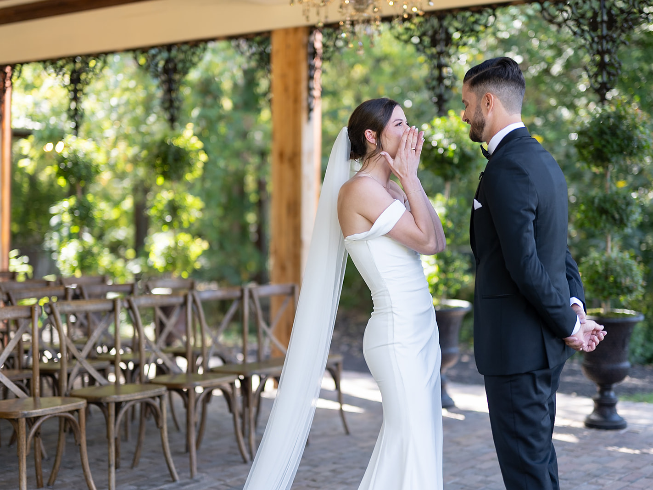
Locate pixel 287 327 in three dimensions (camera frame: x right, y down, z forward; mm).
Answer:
(-367, 787, 7193)

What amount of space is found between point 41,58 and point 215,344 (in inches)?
208

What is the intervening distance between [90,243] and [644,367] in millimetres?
6799

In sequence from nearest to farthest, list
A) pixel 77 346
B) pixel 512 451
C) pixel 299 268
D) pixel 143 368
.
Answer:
1. pixel 512 451
2. pixel 143 368
3. pixel 77 346
4. pixel 299 268

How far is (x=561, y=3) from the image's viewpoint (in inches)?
238

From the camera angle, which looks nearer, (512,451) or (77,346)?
(512,451)

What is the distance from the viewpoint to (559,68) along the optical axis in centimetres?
973

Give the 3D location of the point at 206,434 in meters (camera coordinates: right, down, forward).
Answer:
(-0.92, 1.46, 5.84)

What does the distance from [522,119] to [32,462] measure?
25.5ft

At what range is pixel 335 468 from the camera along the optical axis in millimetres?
4820

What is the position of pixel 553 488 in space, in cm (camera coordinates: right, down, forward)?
(84, 90, 278)

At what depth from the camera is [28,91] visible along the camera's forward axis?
12.5 meters

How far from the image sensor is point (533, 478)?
2.68 metres

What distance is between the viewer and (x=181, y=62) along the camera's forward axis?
27.4 feet

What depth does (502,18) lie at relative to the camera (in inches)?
398

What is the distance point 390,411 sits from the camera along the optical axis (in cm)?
322

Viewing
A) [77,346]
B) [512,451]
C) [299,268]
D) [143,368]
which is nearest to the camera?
[512,451]

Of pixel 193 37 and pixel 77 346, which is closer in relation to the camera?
pixel 77 346

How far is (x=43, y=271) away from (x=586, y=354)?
11.9 meters

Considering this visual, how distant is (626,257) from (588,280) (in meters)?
0.33

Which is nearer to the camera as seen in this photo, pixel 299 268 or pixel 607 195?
pixel 607 195

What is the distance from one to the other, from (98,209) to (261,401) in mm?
4684

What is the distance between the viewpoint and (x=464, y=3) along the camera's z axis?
634 cm
